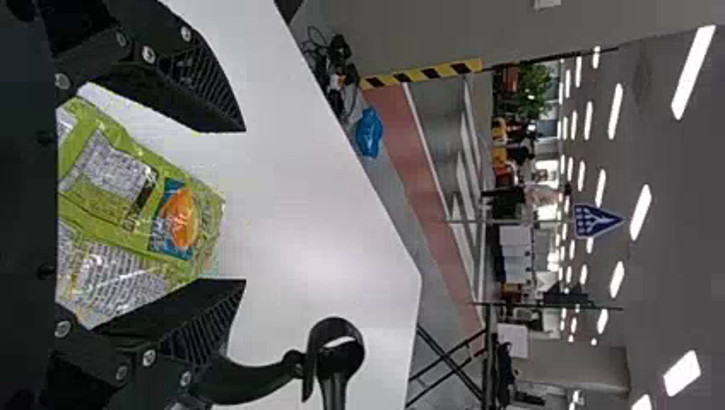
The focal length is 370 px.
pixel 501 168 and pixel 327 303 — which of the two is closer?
pixel 327 303

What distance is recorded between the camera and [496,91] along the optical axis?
8.460 metres

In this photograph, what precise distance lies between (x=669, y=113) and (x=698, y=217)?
4.118 feet

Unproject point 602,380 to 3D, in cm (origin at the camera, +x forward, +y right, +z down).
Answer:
(657.1, 418.5, 316.3)

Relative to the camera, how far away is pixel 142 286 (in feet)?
1.025

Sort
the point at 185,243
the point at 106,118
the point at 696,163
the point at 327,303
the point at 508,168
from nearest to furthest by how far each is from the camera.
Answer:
1. the point at 106,118
2. the point at 185,243
3. the point at 327,303
4. the point at 696,163
5. the point at 508,168

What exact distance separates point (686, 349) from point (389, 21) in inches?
198.22

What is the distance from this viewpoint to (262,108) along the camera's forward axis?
20.40 inches

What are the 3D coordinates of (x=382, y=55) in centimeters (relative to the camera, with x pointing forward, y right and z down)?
(227.7, 8.5, -91.1)

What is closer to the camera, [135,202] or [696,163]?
[135,202]

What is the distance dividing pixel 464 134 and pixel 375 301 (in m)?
6.154

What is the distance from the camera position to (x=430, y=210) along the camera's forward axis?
4.285m

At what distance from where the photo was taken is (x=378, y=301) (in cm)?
91.0

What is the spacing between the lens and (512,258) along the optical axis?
9949 millimetres

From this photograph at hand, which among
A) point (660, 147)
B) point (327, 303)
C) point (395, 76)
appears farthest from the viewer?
point (660, 147)

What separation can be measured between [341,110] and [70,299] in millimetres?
2007

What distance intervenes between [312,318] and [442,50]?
195.7 centimetres

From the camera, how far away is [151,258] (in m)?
0.319

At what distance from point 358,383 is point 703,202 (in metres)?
4.575

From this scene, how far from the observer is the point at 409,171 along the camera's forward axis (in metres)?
3.628

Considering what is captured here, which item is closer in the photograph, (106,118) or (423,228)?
(106,118)

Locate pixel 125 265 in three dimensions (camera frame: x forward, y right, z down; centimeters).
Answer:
(29.4, -19.4, 5.0)

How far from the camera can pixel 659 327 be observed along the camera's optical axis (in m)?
4.962
